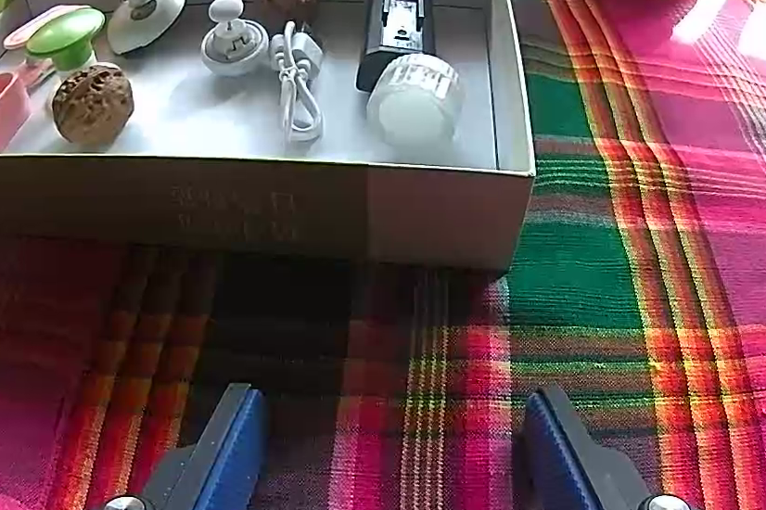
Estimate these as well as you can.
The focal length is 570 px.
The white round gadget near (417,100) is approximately 0.026 meters in width.
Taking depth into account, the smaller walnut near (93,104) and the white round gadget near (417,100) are 0.107 meters apart.
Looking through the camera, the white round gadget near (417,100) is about 0.160 meters away.
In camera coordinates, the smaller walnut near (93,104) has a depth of 0.167 meters.
